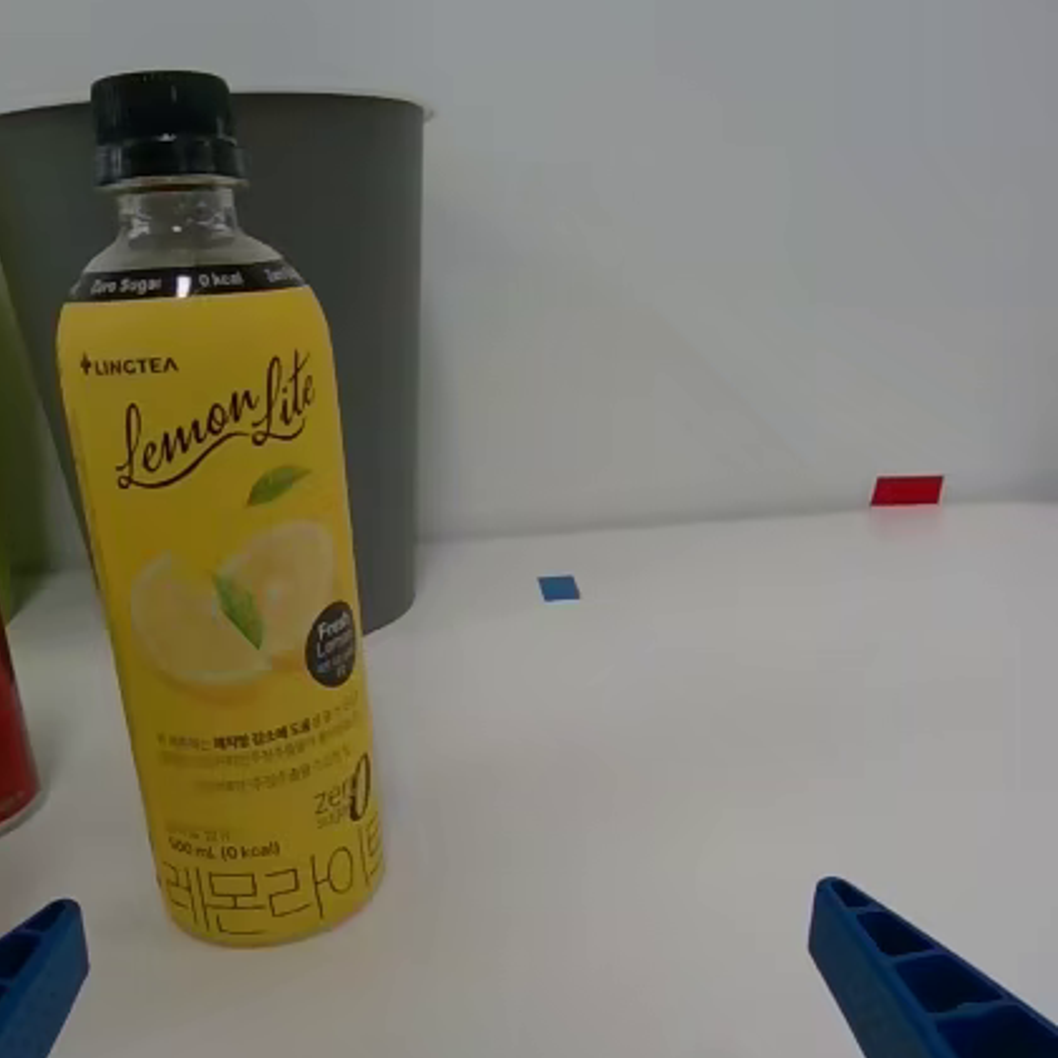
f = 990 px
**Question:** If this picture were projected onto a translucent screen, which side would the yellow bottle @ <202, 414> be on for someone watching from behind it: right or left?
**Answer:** right

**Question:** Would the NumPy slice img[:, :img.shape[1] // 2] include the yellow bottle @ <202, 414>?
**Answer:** yes

